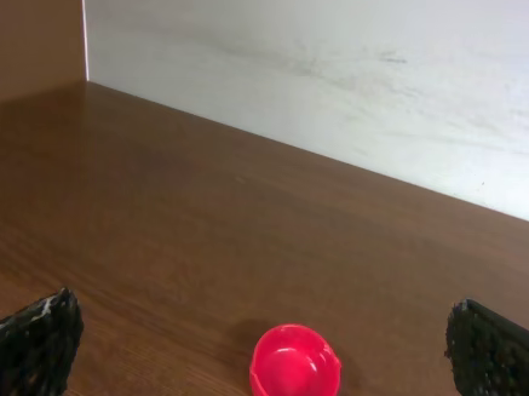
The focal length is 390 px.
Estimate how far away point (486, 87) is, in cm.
53.0
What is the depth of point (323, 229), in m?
0.454
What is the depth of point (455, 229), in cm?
51.3
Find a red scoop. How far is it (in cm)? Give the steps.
Location: (297, 366)
Opposite edges: (252, 360), (338, 360)
Span in the image = 338 - 252 = 86 px
Physical span ~ 5.9 cm
Depth = focal length * physical span / span in the image = 390 * 5.9 / 86 = 26.8 cm
